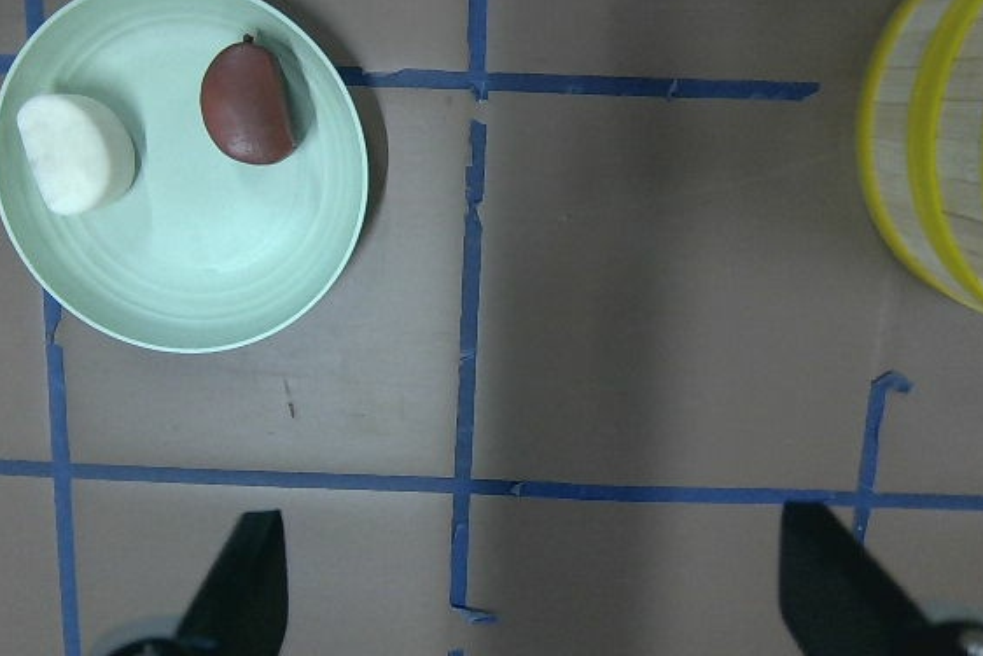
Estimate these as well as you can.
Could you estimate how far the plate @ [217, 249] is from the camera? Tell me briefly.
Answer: Approximately 18 inches.
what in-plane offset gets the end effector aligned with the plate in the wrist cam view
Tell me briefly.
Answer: I'd say 6 inches left and 1 inch up.
